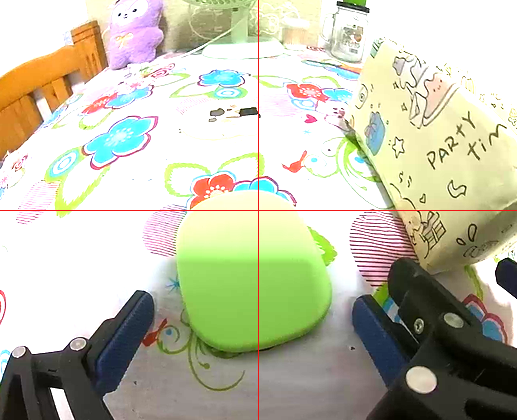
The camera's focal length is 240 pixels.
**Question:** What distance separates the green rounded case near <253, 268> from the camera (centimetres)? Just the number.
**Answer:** 11.7

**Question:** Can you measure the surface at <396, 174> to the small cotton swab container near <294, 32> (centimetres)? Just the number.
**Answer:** 47.6

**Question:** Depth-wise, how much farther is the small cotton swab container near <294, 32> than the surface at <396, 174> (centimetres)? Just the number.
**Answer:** 29.3

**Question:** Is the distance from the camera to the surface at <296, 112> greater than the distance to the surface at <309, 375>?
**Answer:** yes

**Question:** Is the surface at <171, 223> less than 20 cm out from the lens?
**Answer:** yes

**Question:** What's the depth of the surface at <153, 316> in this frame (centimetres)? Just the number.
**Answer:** 10.2

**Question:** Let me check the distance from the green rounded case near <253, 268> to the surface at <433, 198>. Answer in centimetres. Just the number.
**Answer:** 10.4

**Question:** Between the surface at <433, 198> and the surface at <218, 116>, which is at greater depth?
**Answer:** surface at <218, 116>

